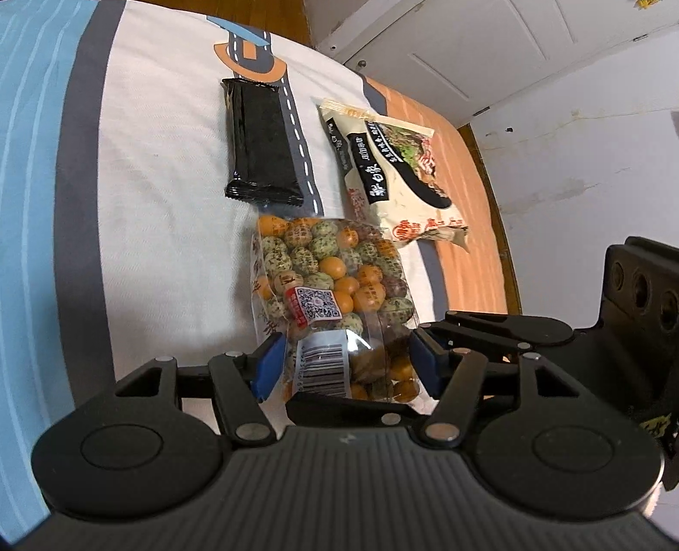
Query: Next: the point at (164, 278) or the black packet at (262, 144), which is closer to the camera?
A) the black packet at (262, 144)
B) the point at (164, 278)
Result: B
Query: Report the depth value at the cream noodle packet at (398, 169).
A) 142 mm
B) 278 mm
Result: B
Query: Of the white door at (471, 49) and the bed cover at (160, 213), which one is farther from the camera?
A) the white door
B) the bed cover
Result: A
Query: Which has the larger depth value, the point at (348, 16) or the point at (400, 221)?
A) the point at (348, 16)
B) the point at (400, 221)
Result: A
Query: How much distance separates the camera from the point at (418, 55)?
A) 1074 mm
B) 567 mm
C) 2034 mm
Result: A
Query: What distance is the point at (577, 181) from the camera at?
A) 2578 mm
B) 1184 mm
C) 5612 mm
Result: B
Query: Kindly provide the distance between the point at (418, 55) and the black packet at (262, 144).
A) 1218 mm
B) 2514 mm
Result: A
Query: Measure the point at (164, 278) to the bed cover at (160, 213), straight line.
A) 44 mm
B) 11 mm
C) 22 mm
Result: A
